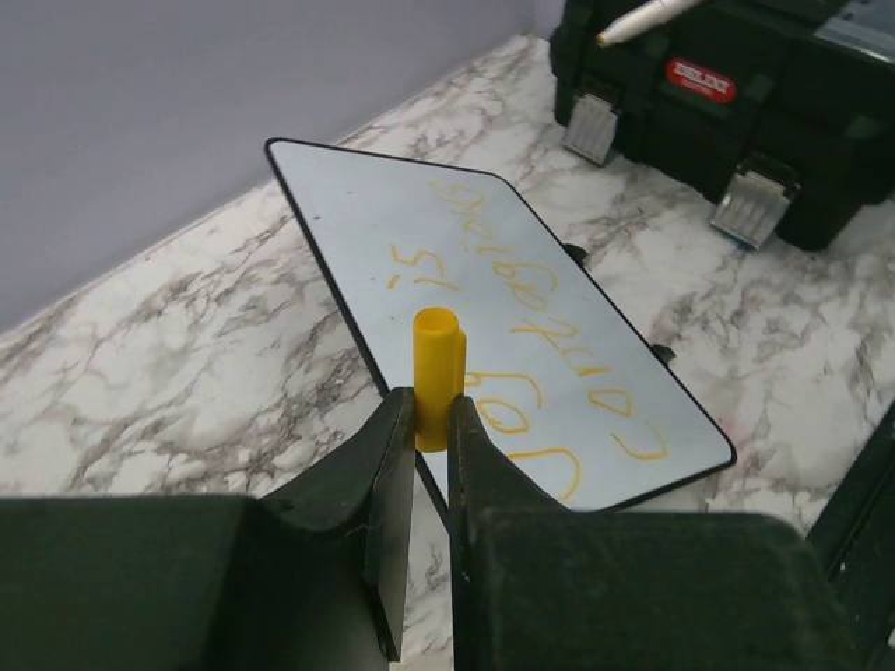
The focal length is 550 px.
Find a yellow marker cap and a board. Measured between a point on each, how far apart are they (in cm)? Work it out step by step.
Yellow marker cap: pixel (439, 338), depth ≈ 13.0 cm
Board: pixel (576, 399), depth ≈ 42.0 cm
Difference in the image plane ≈ 10.8 cm
Depth difference = 42.0 - 13.0 = 29.0 cm
Total distance = √(difference in the image plane² + depth difference²) = √(10.8² + 29.0²) = 30.9 cm
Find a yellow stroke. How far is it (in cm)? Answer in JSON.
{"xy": [551, 450], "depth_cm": 36.7}
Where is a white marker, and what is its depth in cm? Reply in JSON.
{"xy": [625, 24], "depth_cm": 22.7}
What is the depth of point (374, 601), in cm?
7.7
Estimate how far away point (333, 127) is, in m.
0.77
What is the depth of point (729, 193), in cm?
61.8
